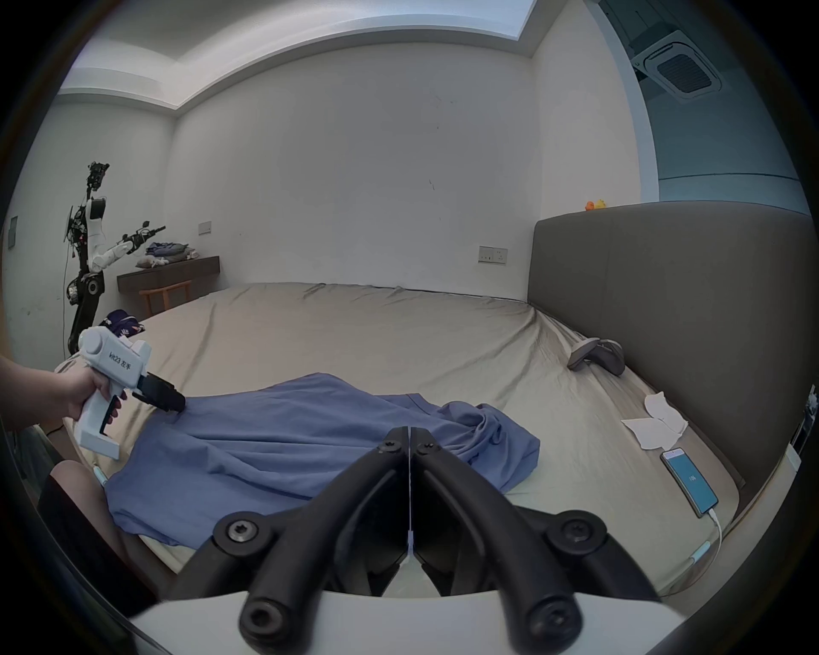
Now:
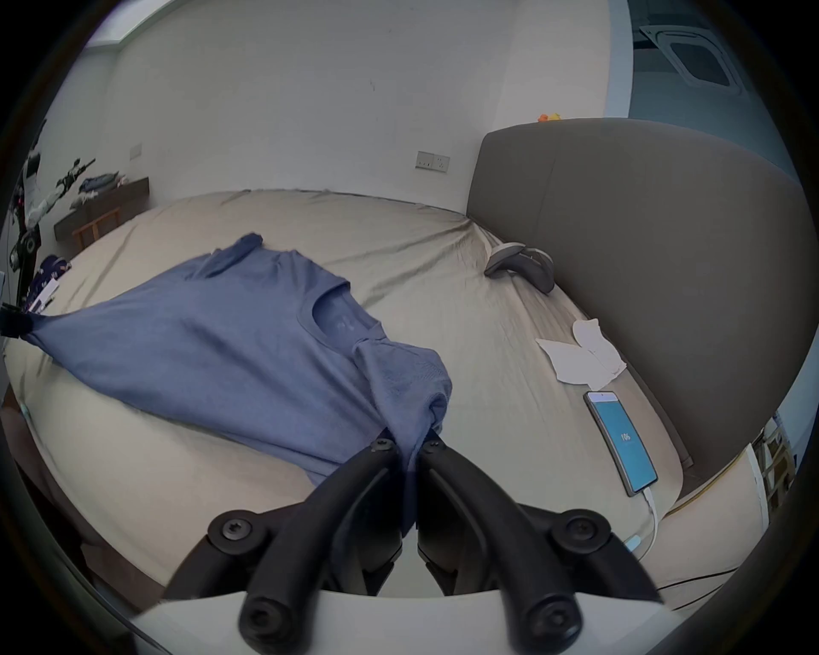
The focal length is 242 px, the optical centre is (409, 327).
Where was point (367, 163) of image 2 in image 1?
[434, 261]
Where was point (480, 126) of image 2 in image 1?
[528, 215]
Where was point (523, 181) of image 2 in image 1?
[581, 270]
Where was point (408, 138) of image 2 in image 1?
[469, 234]
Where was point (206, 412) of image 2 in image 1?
hidden
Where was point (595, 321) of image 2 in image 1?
[661, 394]
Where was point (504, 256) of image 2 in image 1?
[585, 352]
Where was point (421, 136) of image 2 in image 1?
[480, 232]
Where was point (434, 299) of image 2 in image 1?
[543, 400]
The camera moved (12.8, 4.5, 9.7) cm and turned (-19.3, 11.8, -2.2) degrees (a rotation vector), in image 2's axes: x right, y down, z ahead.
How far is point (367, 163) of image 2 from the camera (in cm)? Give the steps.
Same point in image 1: (434, 261)
Lens distortion: too large to triangulate
Estimated depth ≈ 110.3 cm
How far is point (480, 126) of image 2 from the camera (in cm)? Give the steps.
Same point in image 1: (528, 215)
Lens distortion: too large to triangulate
Estimated depth ≈ 98.8 cm
